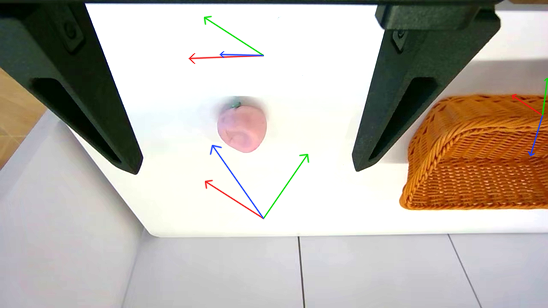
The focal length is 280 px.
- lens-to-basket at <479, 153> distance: 436 mm
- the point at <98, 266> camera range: 504 mm
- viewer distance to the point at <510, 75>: 324 mm
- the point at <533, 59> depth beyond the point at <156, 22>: 45 mm
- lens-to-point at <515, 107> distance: 316 mm
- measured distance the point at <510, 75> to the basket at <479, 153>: 152 mm
